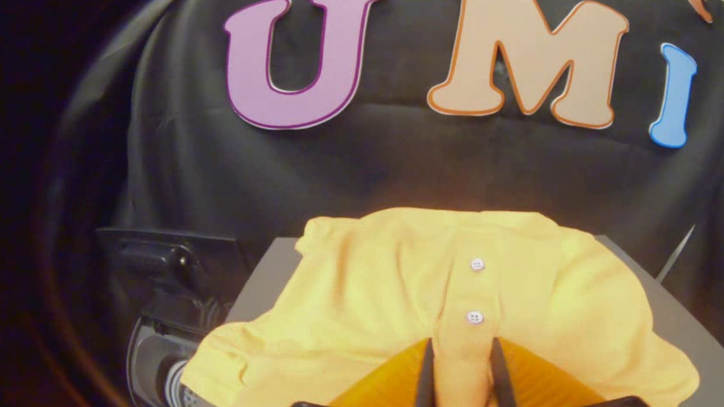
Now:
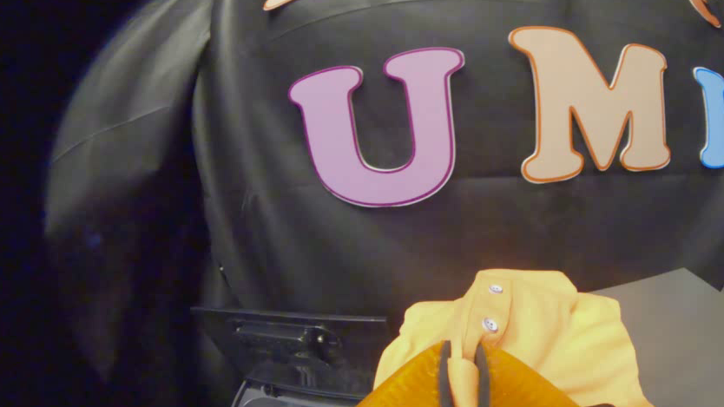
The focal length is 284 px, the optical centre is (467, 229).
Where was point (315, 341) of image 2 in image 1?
[178, 263]
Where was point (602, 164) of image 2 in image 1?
[527, 107]
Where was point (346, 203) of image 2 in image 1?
[249, 125]
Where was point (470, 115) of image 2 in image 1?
[384, 41]
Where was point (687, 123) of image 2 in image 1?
[640, 92]
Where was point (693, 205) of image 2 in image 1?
[630, 175]
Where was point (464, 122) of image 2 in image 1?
[376, 47]
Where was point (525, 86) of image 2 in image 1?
[451, 17]
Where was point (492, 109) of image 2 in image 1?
[409, 36]
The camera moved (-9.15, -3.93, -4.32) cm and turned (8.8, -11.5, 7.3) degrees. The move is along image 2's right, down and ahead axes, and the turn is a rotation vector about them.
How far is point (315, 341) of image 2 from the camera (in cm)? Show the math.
Match in image 1: (178, 263)
Lens distortion: too large to triangulate
Depth ~ 29.6 cm
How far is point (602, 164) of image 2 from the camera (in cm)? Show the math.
Match in image 1: (527, 107)
Lens distortion: too large to triangulate
Depth ~ 45.4 cm
